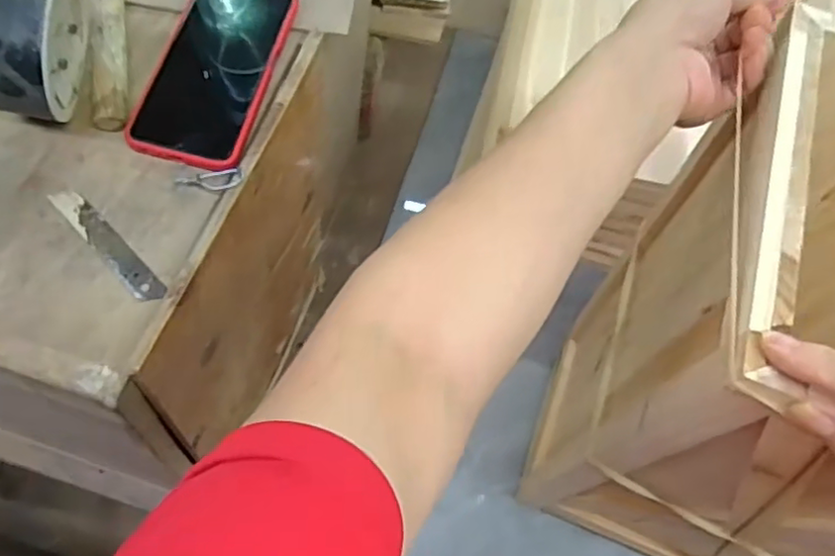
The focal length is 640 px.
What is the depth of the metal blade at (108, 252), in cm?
40.4
